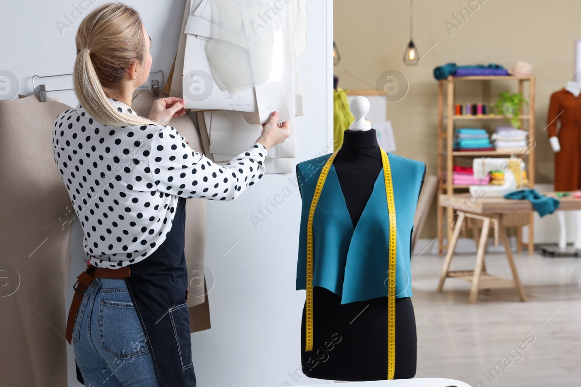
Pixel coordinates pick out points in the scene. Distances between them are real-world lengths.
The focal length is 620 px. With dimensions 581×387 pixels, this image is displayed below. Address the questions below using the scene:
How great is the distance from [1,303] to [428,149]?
5.70 metres

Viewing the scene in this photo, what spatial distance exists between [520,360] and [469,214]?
1687mm

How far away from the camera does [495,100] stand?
23.1 feet

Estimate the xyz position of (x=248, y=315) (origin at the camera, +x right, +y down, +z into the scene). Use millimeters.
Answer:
(-155, 449, 2281)

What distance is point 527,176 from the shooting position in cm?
694

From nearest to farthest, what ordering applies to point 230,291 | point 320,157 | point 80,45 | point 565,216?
point 80,45
point 320,157
point 230,291
point 565,216

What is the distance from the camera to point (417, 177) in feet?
5.77

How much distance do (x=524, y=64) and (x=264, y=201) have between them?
535 centimetres

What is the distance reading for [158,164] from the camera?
1474mm

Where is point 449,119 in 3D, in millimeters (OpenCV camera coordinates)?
(1716, -804, 6642)

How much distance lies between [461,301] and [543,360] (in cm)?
132

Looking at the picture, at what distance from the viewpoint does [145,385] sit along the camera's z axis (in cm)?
161

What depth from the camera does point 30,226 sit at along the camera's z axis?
2079mm

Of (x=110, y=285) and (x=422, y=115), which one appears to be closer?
(x=110, y=285)

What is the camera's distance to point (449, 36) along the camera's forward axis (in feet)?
22.7

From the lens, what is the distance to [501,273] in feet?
19.4

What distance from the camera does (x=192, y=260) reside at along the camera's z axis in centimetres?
215

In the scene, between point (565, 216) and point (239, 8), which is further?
point (565, 216)

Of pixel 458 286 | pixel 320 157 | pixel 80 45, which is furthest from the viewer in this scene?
pixel 458 286

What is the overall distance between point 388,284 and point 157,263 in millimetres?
630

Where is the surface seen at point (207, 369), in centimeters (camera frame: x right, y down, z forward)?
(-30, 64, 227)

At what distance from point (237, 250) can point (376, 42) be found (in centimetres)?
513

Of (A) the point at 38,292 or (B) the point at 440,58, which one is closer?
(A) the point at 38,292
